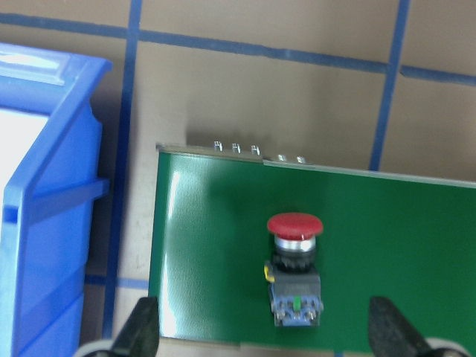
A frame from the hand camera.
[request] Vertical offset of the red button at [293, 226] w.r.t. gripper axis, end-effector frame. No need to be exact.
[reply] 11 millimetres up.
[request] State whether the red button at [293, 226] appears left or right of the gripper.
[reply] Right.
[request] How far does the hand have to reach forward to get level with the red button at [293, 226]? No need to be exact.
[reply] 100 millimetres.
